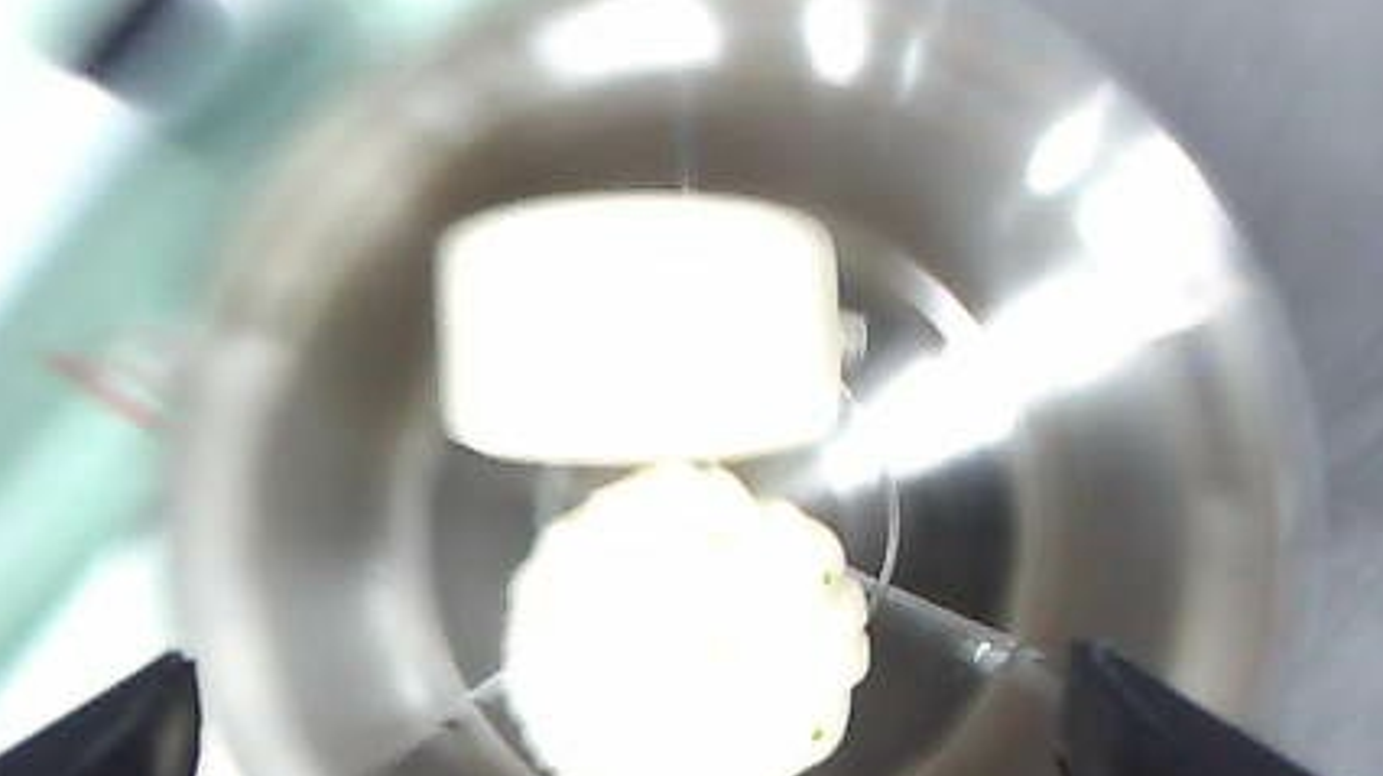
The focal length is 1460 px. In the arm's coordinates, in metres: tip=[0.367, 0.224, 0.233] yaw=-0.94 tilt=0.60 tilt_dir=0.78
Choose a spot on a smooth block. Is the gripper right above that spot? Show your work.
Smooth block: at (637, 326)
Going straight down, the gripper lands at: (694, 687)
Error right in the image ≈ -0.008 m
Error up in the image ≈ 0.052 m
Image right, in the arm's axes = (cos(yaw), sin(yaw)) = (cos(-0.94), sin(-0.94)) = (0.590, -0.808)
Image up, in the arm's axes = (-sin(yaw), cos(yaw)) = (0.808, 0.590)
Move = error right * image right + error up * image up = -0.008 * (0.590, -0.808) + 0.052 * (0.808, 0.590) = (0.037, 0.037) m
Goal = tip + move = (0.367, 0.224) + (0.037, 0.037) = (0.404, 0.261) m
Distance to move = sqrt(0.037^2 + 0.037^2) = 0.052 m
Lined up (within 0.02 m)? 0.052 >= 0.02, so no
